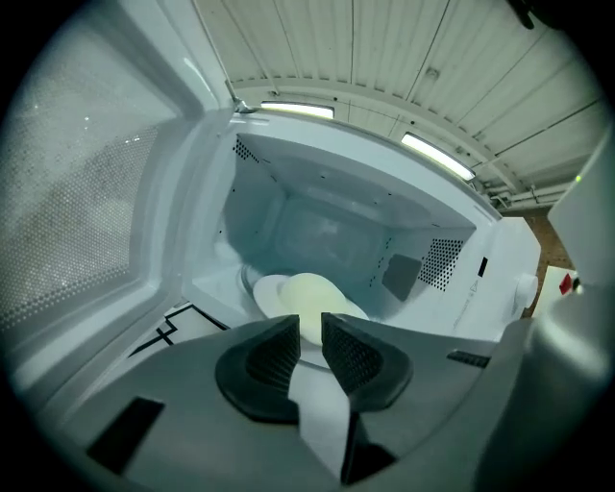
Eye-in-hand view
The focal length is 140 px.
Camera distance of the surface at (259, 238)? Tell me briefly.
Close to 0.336 m.

Camera distance of the surface at (207, 173)? Tell me briefly.
Close to 0.119 m.

Camera distance of the surface at (423, 242)? Tell me briefly.
Close to 0.197 m.

